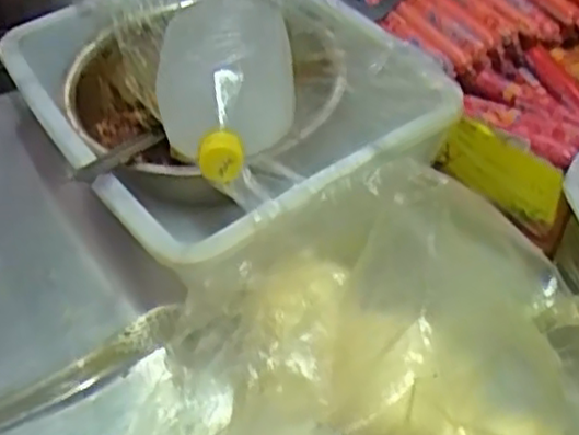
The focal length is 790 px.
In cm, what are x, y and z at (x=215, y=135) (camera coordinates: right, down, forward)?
(-4.4, -4.9, 47.0)

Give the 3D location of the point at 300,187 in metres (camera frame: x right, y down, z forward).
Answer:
(0.006, -0.017, 0.467)

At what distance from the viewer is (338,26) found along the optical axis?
56.3 cm

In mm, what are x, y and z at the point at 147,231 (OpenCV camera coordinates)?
(-83, 8, 462)

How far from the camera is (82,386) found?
1.593 feet

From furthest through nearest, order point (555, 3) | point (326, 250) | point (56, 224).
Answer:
point (555, 3), point (56, 224), point (326, 250)

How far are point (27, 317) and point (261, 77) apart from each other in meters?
0.224

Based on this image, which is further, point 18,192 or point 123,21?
point 18,192

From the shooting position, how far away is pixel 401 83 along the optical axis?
0.510m

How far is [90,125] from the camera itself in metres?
0.559

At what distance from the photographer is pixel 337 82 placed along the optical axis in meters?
0.540

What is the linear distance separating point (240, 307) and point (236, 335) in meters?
0.016

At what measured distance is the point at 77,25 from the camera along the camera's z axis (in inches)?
21.30

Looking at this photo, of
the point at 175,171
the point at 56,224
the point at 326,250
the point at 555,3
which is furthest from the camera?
the point at 555,3

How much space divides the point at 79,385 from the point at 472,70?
36.6cm

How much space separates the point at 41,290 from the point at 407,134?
269mm

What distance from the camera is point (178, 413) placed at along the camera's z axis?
0.426 metres

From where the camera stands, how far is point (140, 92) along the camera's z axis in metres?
0.553

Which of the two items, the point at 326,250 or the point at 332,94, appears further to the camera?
the point at 332,94

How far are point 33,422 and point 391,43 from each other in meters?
0.337

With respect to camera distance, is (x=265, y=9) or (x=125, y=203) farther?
(x=265, y=9)

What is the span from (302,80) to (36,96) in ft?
0.597

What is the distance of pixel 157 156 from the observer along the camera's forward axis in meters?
0.512
